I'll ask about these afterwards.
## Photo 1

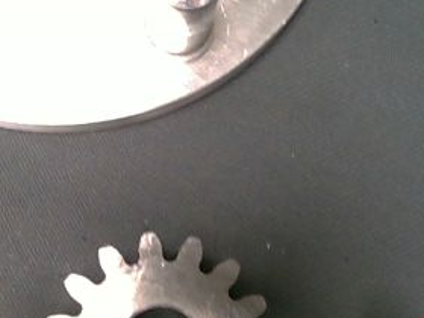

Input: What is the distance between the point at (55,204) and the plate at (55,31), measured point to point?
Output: I'd say 0.039 m.
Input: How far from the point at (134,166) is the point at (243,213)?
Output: I'd say 0.027 m.
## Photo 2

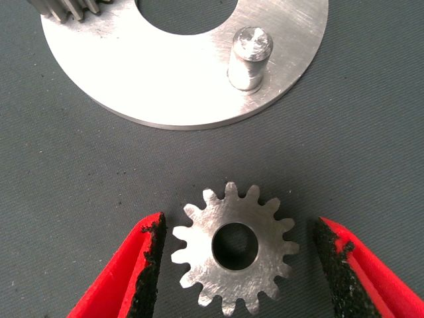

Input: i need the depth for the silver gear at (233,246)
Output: Roughly 0.104 m.
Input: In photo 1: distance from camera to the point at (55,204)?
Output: Its depth is about 0.129 m.
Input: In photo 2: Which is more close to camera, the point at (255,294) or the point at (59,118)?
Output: The nearer one is the point at (255,294).
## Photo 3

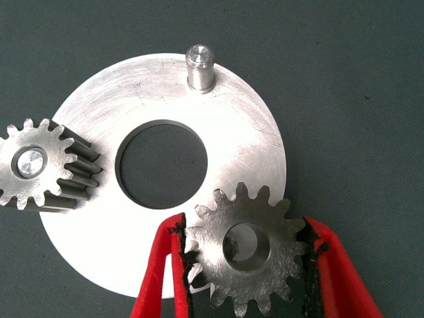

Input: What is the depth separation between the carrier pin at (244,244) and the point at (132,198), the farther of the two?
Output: The point at (132,198) is 0.049 m farther back.
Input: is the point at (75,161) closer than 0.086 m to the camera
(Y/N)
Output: N
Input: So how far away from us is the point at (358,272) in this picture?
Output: The point at (358,272) sits about 0.135 m away.
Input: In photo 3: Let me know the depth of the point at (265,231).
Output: Approximately 0.082 m.
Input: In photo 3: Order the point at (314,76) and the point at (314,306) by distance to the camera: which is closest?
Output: The point at (314,306), by the look of it.
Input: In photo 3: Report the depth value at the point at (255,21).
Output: The point at (255,21) sits about 0.169 m away.
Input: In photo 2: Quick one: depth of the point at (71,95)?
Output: Approximately 0.116 m.
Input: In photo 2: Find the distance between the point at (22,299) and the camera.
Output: It's 0.098 m away.
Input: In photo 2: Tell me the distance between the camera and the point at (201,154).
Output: Roughly 0.112 m from the viewpoint.
